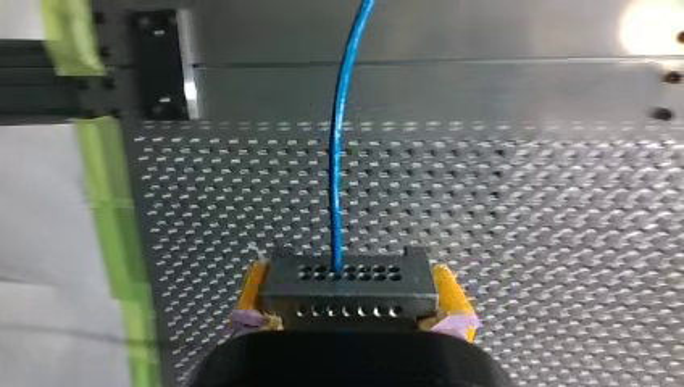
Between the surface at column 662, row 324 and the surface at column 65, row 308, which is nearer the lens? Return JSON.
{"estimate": "surface at column 662, row 324"}

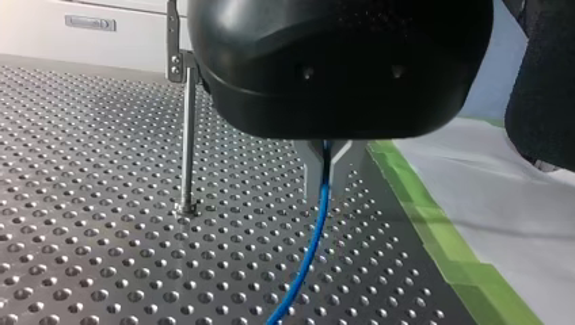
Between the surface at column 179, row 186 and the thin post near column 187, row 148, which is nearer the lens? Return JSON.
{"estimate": "thin post near column 187, row 148"}

